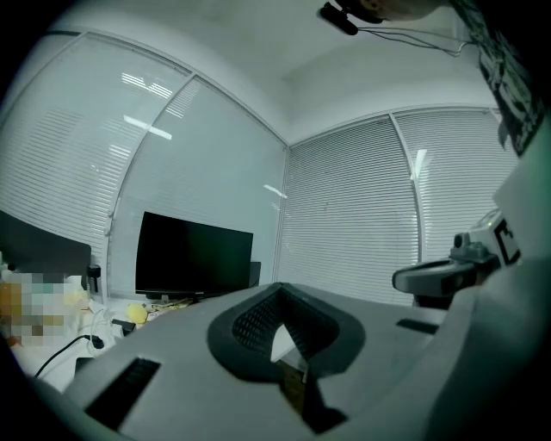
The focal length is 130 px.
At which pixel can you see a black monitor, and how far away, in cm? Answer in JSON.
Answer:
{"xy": [195, 255], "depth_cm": 58.7}

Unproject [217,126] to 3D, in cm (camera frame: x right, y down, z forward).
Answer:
(-48.5, -75.5, 86.2)

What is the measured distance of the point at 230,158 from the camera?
37.85 inches

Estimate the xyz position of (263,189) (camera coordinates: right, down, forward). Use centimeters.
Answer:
(-13.0, -29.4, 123.3)

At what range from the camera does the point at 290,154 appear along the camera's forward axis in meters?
1.517

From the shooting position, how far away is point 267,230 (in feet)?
4.070

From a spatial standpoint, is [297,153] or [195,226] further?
[297,153]

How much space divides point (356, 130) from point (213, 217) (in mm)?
1500

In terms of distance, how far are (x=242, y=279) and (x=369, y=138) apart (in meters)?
1.556

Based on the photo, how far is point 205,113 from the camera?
0.772 meters

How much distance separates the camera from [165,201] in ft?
2.028

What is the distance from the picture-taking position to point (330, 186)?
110.6cm

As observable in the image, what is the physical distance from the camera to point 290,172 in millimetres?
1451

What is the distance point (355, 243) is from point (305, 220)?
19.23 inches

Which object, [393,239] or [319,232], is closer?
[393,239]

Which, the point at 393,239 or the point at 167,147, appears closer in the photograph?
the point at 167,147

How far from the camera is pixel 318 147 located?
49.66 inches

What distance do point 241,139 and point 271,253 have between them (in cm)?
112.9
